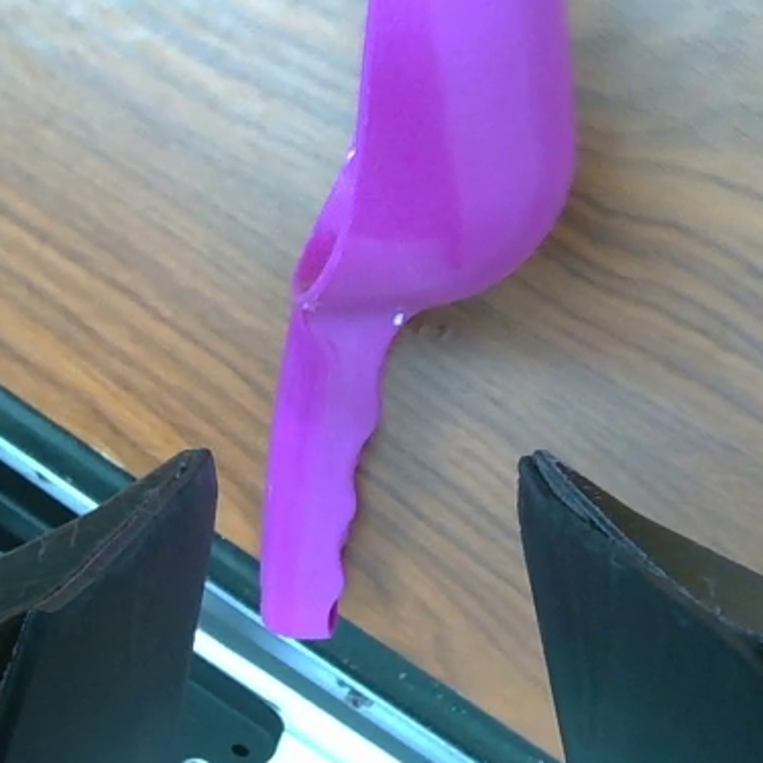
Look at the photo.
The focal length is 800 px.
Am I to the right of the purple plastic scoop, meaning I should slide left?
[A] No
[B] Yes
[A]

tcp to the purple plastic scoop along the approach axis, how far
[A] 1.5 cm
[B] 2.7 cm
[B]

